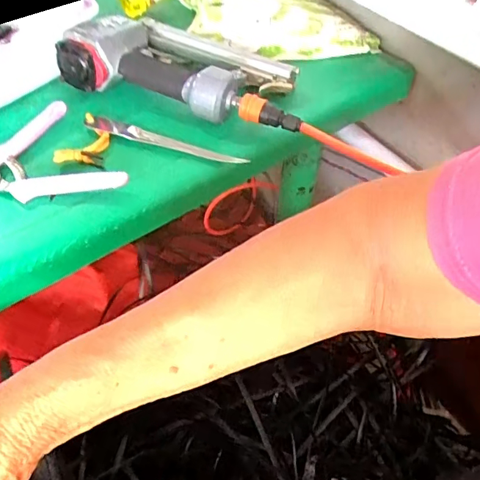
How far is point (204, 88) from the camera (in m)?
0.490
